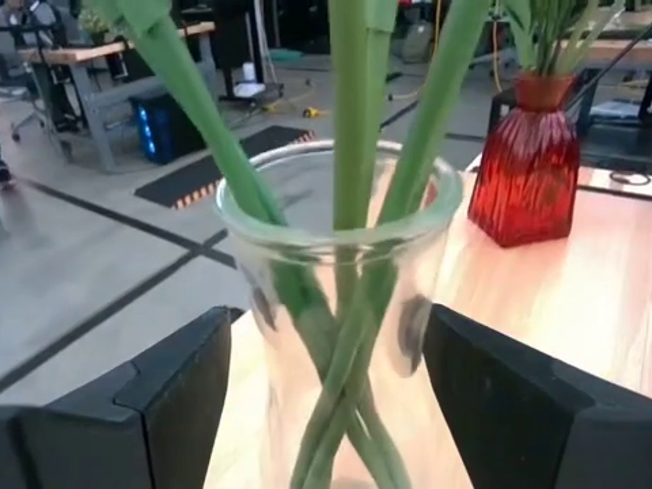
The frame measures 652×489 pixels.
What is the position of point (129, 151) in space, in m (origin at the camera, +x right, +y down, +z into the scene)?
(-1.597, -0.757, 3.454)

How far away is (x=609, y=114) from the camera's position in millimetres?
2610

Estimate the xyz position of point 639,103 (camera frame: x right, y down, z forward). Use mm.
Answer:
(1762, -794, 2625)

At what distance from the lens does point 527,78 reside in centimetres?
27.8

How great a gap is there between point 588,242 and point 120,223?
2577 millimetres

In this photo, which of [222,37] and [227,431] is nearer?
[227,431]

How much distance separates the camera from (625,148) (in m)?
2.350

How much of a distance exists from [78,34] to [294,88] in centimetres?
228.0

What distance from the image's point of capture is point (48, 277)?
6.729 feet

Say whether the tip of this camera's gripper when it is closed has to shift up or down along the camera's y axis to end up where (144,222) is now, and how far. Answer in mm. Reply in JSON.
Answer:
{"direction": "up", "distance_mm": 150}

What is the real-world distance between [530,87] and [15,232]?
291.9cm

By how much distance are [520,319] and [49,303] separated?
2133 millimetres

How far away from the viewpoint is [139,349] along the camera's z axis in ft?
5.375

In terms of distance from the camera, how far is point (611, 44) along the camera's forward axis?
61.20 inches

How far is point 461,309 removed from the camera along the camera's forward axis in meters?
0.260

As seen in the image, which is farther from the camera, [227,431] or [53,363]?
[53,363]

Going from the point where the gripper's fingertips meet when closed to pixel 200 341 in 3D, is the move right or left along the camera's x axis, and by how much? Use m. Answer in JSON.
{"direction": "left", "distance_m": 0.025}

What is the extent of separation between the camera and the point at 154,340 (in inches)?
66.11

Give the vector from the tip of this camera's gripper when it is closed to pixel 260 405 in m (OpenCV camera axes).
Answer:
(-0.032, 0.057, 0.097)

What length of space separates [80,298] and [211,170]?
1.406 m

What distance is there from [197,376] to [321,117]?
3.900 meters

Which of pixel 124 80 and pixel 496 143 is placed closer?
pixel 496 143

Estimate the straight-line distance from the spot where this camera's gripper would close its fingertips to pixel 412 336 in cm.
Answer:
2.1

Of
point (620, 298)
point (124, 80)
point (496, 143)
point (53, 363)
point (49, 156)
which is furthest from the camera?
point (49, 156)

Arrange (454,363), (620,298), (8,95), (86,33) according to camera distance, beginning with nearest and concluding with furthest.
1. (454,363)
2. (620,298)
3. (86,33)
4. (8,95)

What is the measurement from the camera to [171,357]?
7.3 centimetres

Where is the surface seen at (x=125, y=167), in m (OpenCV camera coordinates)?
(-1.504, -0.576, 3.185)
